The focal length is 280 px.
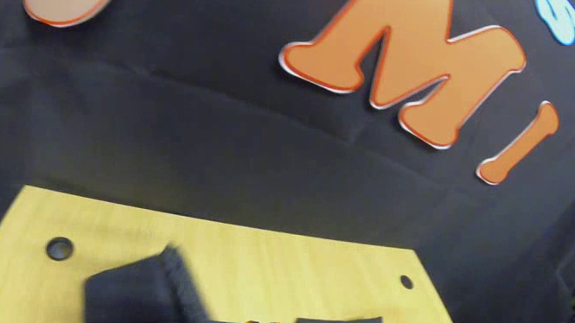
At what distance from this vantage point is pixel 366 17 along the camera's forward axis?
0.31 meters

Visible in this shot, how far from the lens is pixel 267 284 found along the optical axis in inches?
20.18

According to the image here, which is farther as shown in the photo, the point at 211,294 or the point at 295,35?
the point at 211,294

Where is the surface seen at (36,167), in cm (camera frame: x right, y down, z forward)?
(-51.0, -1.8, 39.7)

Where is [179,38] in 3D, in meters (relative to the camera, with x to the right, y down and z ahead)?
(-0.131, -0.187, 0.306)

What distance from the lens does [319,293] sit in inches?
21.61

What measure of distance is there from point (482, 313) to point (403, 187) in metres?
0.82

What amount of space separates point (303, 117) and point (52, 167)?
50.2cm

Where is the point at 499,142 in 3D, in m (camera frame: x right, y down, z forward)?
(0.477, -0.078, 0.493)

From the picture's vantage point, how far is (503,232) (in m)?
0.70

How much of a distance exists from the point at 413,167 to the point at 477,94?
22.0cm

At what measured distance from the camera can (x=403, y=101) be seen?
416 millimetres

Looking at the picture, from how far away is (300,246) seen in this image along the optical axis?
2.185ft

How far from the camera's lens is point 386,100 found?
16.29 inches

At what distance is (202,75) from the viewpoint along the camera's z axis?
353mm

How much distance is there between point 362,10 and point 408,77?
0.453 feet

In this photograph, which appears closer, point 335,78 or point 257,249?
point 335,78

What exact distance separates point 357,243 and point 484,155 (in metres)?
0.46

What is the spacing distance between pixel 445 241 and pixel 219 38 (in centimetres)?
90.9

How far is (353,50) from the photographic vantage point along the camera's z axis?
13.75 inches

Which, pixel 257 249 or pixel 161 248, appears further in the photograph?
pixel 257 249

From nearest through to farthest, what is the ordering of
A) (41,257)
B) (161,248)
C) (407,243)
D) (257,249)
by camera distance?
(41,257) < (161,248) < (257,249) < (407,243)

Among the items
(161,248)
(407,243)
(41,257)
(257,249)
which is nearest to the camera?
(41,257)
